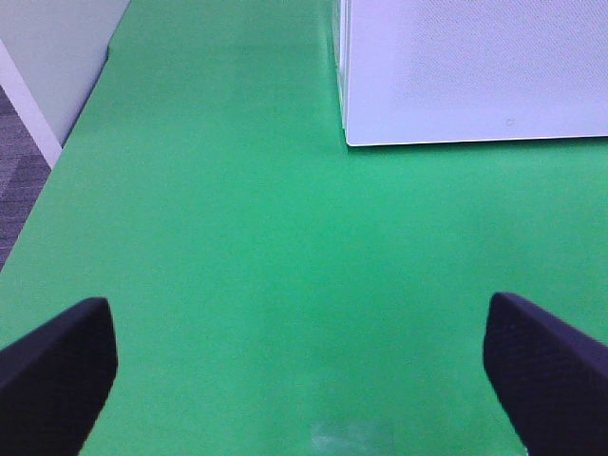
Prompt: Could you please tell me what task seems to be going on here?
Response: Unclear, perhaps moving over a work surface

Prompt: Report the point-to-point distance between the grey floor located at <19, 180> and the spot at <109, 254>.
Response: Around 151.5 centimetres.

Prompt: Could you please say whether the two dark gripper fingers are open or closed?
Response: Open

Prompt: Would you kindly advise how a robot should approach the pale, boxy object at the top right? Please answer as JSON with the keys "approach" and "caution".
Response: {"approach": "Move towards it slowly and get a fuller view before touching it", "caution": "Avoid bumping its edges, as only part of it is visible"}

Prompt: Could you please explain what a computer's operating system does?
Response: It manages the computer's hardware and lets other programs run.

